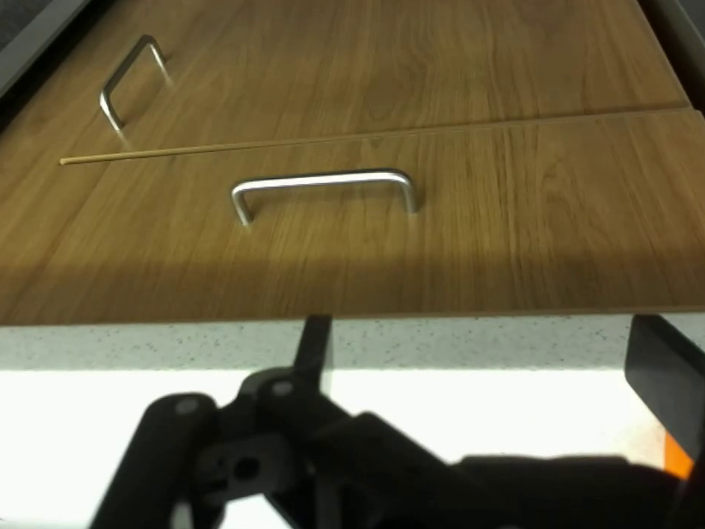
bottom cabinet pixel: (449, 61)
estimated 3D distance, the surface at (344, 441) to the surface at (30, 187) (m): 0.42
